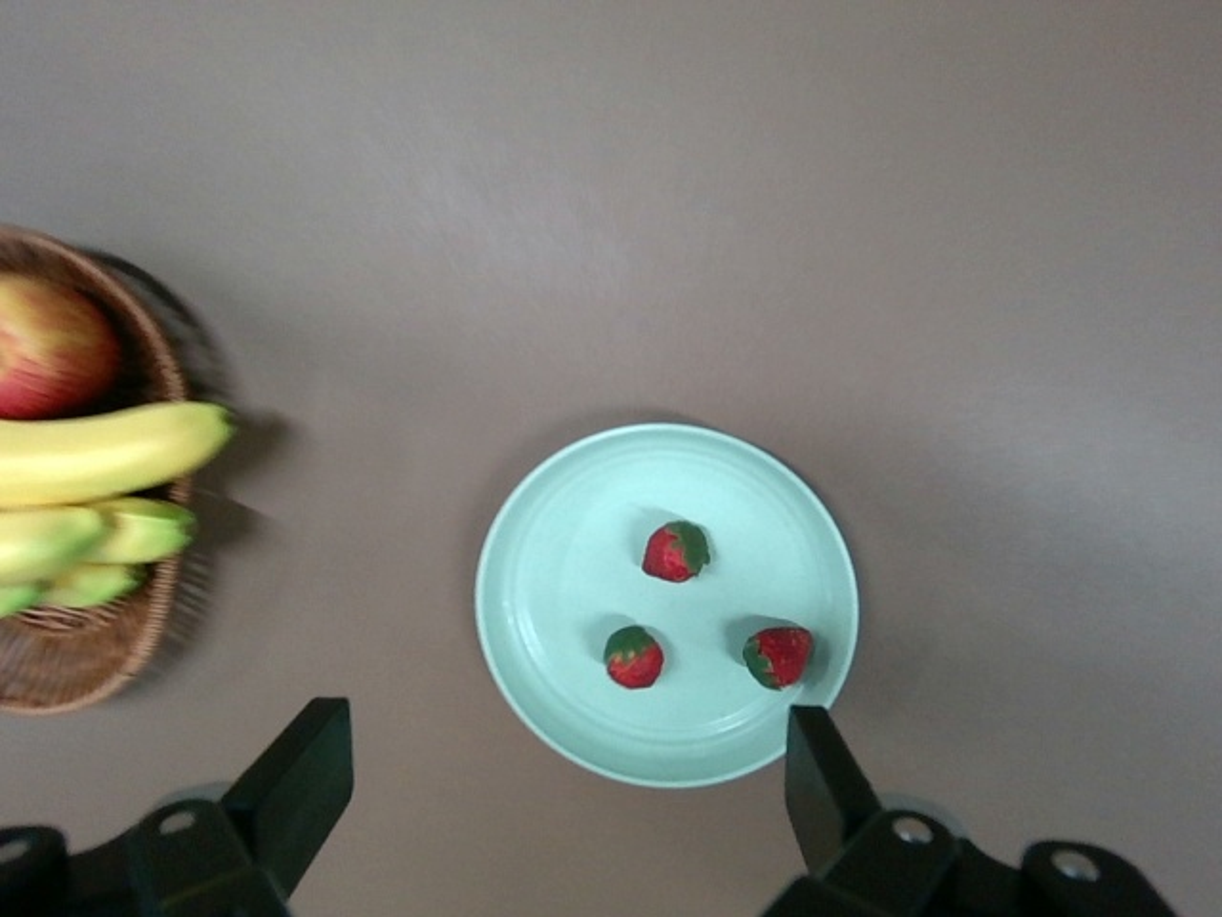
If the brown wicker basket at pixel <65, 658> gets towed away from the middle of the image, which side goes first, left or right?
Answer:
left
If you stood in front of the camera, facing it, which way, left or right, would you turn your head to look straight at the brown wicker basket at pixel <65, 658>?
Answer:
right
